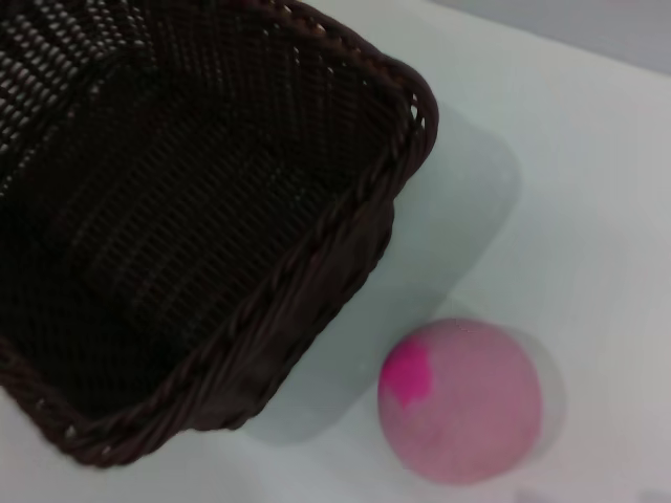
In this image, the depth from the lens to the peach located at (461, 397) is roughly 367 mm.
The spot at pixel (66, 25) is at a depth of 468 mm.
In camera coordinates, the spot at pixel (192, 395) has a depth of 255 mm.
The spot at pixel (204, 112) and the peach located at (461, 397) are 277 mm apart.
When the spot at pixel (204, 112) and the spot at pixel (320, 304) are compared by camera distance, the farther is the spot at pixel (204, 112).
